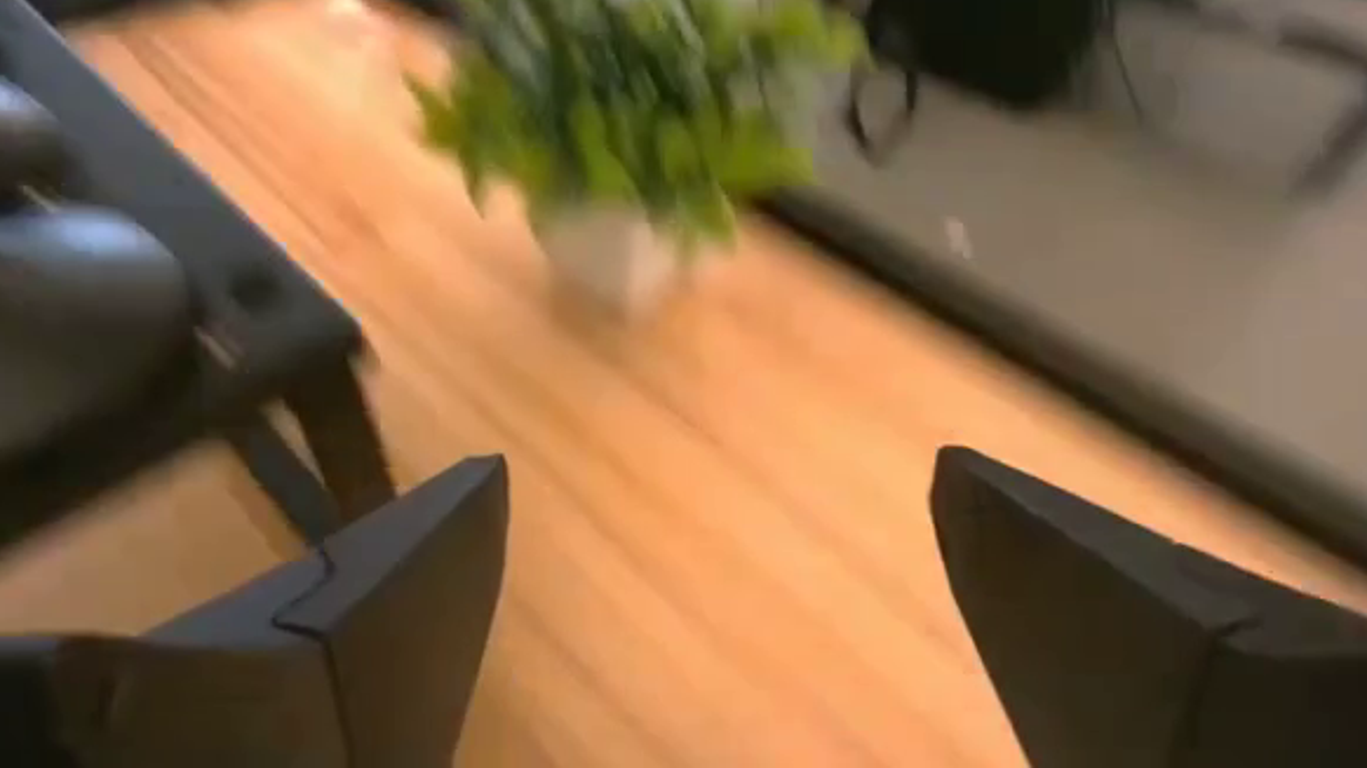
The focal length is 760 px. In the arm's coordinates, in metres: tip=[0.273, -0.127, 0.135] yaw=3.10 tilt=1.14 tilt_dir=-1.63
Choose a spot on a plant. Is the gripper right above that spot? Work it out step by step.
Plant: at (616, 113)
Spot straight below the gripper: below the image
Gap right in the image ≈ -0.025 m
Gap up in the image ≈ 0.182 m
Image right, in the arm's axes = (cos(yaw), sin(yaw)) = (cos(3.10), sin(3.10)) = (-0.999, 0.042)
Image up, in the arm's axes = (-sin(yaw), cos(yaw)) = (-0.042, -0.999)
Move = gap right · image right + gap up · image up = -0.025 · (-0.999, 0.042) + 0.182 · (-0.042, -0.999) = (0.017, -0.183) m
Goal = tip + move = (0.273, -0.127) + (0.017, -0.183) = (0.290, -0.310) m
Length of the move = √(0.017² + (-0.183)²) = 0.184 m
Lined up (within 0.02 m)? 0.184 ≥ 0.02, so no
